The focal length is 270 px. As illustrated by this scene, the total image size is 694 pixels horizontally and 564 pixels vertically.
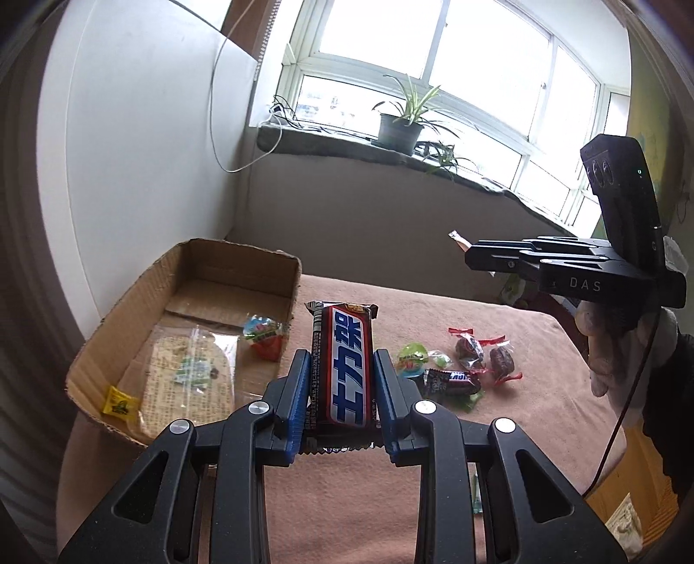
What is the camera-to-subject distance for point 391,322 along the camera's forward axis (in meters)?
0.372

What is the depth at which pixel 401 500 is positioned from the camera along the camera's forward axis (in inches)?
6.68

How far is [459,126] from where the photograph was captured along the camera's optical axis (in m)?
1.312

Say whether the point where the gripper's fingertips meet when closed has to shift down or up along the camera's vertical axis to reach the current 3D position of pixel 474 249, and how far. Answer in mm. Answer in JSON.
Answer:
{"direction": "up", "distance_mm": 62}

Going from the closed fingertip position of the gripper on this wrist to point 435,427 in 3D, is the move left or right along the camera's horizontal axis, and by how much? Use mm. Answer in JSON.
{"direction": "right", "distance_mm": 27}

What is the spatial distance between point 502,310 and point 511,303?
2.091 ft

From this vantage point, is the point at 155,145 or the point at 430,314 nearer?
the point at 155,145

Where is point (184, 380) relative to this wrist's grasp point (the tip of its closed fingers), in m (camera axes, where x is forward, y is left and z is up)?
(0.047, 0.125, -0.039)

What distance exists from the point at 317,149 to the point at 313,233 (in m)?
0.264

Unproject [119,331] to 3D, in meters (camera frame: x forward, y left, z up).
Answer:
(0.189, 0.215, -0.041)

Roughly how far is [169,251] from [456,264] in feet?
3.033

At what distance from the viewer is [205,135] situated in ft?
1.302

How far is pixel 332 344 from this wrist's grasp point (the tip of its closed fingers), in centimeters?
2.0

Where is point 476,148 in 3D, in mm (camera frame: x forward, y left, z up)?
(1398, -872, 910)

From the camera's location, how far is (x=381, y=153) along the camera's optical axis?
700 mm

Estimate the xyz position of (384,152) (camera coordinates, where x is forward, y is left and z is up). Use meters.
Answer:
(0.700, -0.125, 0.396)

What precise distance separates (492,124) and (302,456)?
1.891m

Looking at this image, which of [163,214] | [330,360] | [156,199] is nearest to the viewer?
[330,360]

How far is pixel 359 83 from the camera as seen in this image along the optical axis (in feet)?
3.770

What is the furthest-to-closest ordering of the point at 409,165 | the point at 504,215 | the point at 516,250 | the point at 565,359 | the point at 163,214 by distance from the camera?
1. the point at 504,215
2. the point at 409,165
3. the point at 565,359
4. the point at 163,214
5. the point at 516,250

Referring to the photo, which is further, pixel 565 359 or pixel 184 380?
pixel 565 359

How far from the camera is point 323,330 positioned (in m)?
0.119

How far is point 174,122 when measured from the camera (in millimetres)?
273

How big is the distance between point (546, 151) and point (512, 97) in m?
0.491

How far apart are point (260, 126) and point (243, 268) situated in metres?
0.529

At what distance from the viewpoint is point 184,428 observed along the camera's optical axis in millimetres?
61

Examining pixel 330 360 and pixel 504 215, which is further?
pixel 504 215
